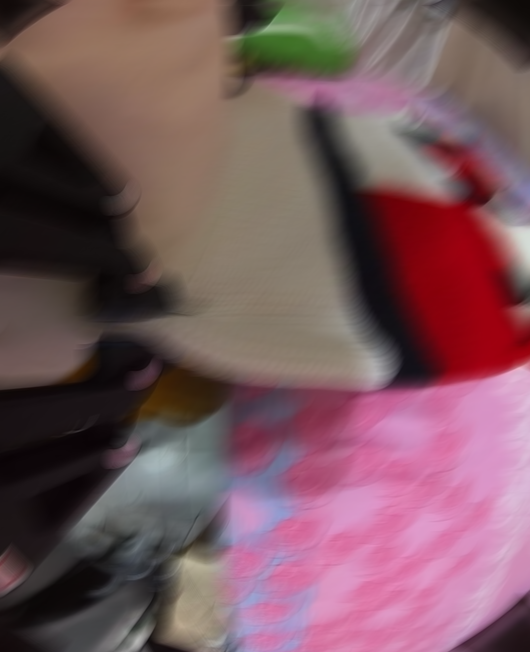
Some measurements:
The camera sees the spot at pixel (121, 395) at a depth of 63 millimeters.
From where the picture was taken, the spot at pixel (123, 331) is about 84 millimeters away.
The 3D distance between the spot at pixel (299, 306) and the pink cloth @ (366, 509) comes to 147 millimeters.
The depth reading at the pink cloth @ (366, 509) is 128 millimeters.
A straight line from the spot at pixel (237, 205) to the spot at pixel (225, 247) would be 35 millimeters long.
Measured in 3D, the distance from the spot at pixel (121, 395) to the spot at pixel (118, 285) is 33 millimeters.
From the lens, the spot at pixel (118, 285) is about 66 millimeters away.
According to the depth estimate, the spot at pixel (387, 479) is 133 millimeters from the camera.
